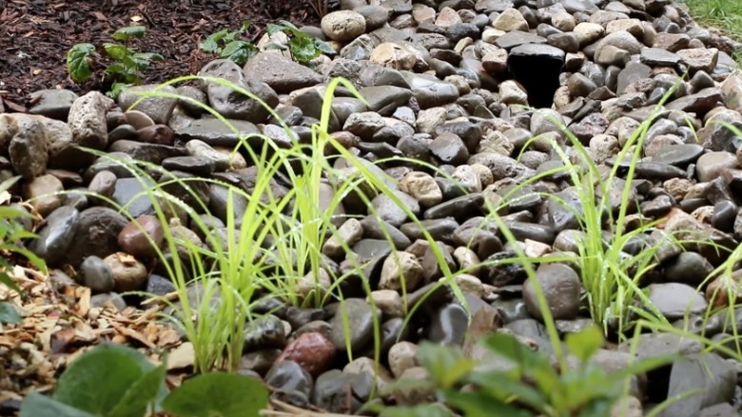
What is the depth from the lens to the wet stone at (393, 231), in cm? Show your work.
Opposite edges: (360, 221), (411, 243)
Actual size across the line of sight ≈ 16.0 cm
Apparent size = √((411 - 360)² + (243 - 221)²) = 56 px
Focal length ≈ 840 px
Depth = focal length × actual size / apparent size = 840 × 16.0 / 56 = 240.0 cm
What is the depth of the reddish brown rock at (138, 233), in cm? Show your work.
Opposite edges: (117, 237), (164, 237)
Actual size across the line of sight ≈ 12.5 cm
Apparent size = 164 - 117 = 47 px
Depth = focal length × actual size / apparent size = 840 × 12.5 / 47 = 223.4 cm
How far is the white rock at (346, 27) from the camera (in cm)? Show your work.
Opposite edges: (320, 25), (366, 25)
Actual size across the line of sight ≈ 21.9 cm
Apparent size = 366 - 320 = 46 px
Depth = focal length × actual size / apparent size = 840 × 21.9 / 46 = 399.9 cm
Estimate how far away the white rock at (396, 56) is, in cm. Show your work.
Opposite edges: (372, 49), (416, 62)
Actual size across the line of sight ≈ 20.1 cm
Apparent size = √((416 - 372)² + (62 - 49)²) = 46 px
Depth = focal length × actual size / apparent size = 840 × 20.1 / 46 = 367.0 cm
